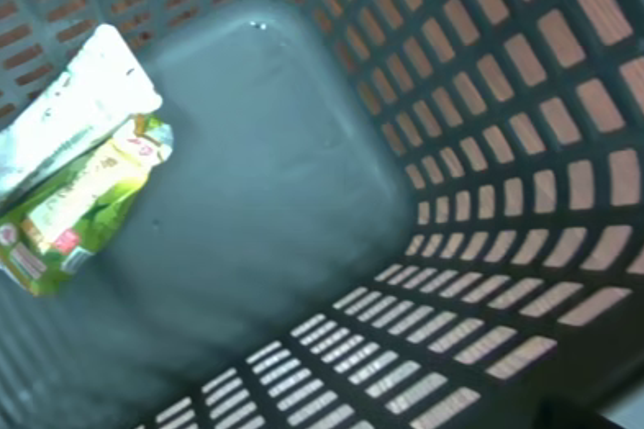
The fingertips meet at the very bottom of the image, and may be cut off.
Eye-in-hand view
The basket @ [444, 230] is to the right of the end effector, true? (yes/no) Yes
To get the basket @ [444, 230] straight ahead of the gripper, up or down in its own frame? down
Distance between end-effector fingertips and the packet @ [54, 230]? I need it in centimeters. 26.7
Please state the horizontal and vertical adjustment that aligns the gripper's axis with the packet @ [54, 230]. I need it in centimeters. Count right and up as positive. -11.8, -7.0
